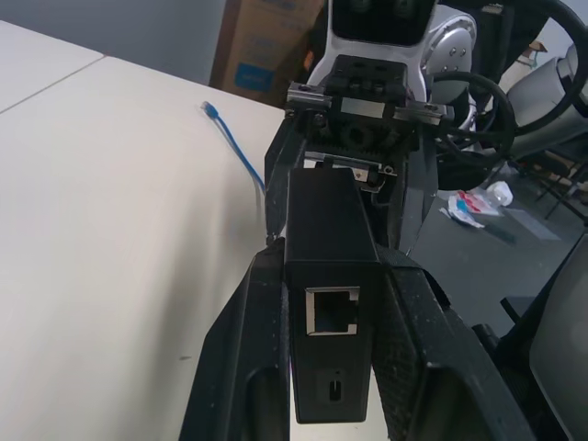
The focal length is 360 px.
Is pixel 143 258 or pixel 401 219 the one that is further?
pixel 143 258

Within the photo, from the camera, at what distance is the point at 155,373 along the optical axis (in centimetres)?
20.1

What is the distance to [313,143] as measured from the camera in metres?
0.173

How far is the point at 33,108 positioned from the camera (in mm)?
366

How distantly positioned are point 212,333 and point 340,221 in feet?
0.126

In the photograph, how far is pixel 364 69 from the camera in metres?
0.166

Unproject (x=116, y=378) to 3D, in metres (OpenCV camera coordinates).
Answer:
(-0.095, 0.084, 0.192)

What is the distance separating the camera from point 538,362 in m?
0.331

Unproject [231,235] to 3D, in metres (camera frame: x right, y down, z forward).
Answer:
(-0.053, 0.011, 0.312)

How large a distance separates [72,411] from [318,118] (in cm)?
18.3

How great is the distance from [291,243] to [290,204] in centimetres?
1.8

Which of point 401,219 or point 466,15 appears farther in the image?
point 466,15

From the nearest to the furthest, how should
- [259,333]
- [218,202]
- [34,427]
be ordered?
[259,333], [34,427], [218,202]

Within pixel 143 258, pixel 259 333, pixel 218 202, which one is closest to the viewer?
pixel 259 333

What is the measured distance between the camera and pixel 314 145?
6.82 inches

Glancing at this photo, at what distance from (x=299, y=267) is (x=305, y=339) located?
0.019 meters

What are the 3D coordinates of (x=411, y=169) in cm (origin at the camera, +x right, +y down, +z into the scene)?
(4.6, -2.1, 14.3)

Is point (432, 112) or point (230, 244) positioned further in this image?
point (230, 244)

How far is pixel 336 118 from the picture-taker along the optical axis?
0.537 feet

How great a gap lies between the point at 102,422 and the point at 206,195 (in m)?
0.211

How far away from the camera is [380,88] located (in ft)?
0.525

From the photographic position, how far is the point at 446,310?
0.066 m

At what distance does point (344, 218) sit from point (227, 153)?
13.98 inches
